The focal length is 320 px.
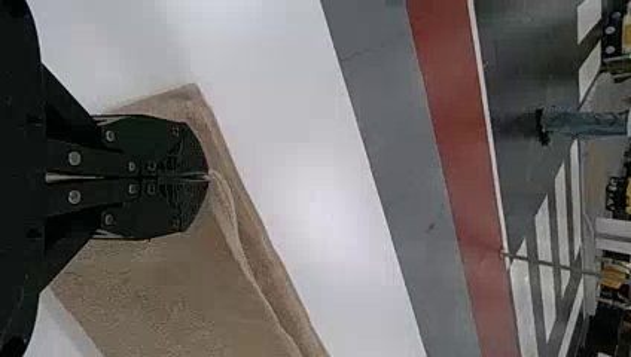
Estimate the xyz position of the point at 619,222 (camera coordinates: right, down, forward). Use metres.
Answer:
(5.486, 0.817, 5.760)

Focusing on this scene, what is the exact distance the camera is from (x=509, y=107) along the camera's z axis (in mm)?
3117

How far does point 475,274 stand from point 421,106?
164.6 cm

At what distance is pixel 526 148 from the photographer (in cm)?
354.1

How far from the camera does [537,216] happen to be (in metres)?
3.967

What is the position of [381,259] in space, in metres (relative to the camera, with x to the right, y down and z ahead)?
(0.103, 0.128, 0.501)

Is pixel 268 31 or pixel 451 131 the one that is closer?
pixel 268 31

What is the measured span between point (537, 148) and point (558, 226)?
65.69 inches

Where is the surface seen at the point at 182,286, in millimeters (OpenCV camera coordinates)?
(-122, 100, 294)

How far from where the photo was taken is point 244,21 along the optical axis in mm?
326

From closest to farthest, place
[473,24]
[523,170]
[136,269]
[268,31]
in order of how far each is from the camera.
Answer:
[136,269] → [268,31] → [473,24] → [523,170]

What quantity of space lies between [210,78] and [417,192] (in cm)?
190.9

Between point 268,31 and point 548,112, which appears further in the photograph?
point 548,112

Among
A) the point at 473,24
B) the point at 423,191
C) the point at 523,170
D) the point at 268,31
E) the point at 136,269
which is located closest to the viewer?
the point at 136,269

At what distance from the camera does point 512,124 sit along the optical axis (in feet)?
10.523

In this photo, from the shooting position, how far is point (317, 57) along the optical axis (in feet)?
1.278

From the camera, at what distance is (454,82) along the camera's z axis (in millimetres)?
2322

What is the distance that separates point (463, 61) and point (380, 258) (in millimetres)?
2370

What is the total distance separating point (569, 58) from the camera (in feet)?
15.161

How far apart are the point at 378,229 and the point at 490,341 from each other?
11.297ft

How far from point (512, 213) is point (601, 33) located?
18.309ft

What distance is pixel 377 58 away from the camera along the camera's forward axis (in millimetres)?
1712
